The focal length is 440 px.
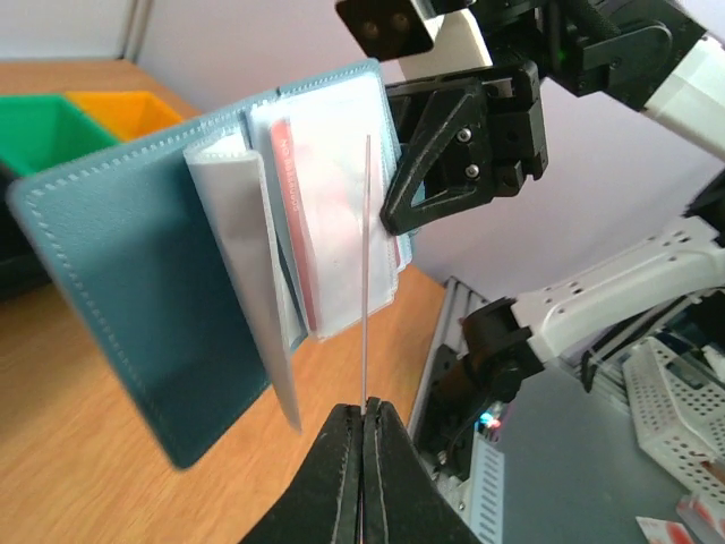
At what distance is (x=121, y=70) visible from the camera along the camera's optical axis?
0.75m

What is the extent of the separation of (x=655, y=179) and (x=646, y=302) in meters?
0.32

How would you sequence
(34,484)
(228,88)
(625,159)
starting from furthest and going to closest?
(228,88), (625,159), (34,484)

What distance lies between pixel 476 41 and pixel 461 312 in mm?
561

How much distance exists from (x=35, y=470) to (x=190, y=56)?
0.71 meters

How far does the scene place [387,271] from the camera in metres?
0.22

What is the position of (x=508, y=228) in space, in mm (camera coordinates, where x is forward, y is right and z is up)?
(749, 252, 68)

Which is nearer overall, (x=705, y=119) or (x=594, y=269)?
(x=705, y=119)

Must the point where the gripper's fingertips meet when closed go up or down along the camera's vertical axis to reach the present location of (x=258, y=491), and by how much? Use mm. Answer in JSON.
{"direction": "down", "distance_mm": 148}

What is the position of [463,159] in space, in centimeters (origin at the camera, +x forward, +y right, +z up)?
(23.3, 5.5, 5.8)

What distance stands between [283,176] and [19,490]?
28.4 cm

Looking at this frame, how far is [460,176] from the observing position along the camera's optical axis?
0.784 ft

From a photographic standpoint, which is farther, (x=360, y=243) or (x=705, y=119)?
(x=705, y=119)

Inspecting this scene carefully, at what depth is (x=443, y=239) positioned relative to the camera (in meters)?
0.79

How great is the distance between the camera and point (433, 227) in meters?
0.79

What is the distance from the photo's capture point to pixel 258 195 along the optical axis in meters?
0.13

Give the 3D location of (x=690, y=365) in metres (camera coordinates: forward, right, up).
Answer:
(0.901, 0.681, -0.198)

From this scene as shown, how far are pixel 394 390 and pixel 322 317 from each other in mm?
365

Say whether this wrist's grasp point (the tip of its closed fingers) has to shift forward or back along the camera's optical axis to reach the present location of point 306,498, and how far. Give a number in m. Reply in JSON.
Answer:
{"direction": "back", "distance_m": 0.037}

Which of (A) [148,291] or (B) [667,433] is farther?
(B) [667,433]

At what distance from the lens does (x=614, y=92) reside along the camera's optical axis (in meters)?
0.29

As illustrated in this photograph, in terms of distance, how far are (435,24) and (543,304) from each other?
1.081 feet

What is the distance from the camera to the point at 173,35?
77.2 cm

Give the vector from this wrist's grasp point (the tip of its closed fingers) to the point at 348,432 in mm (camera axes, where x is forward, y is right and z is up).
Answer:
(-17, -3, 5)

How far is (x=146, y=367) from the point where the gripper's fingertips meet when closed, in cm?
7.5

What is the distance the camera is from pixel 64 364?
1.152ft

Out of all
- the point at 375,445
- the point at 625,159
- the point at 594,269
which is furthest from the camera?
the point at 625,159
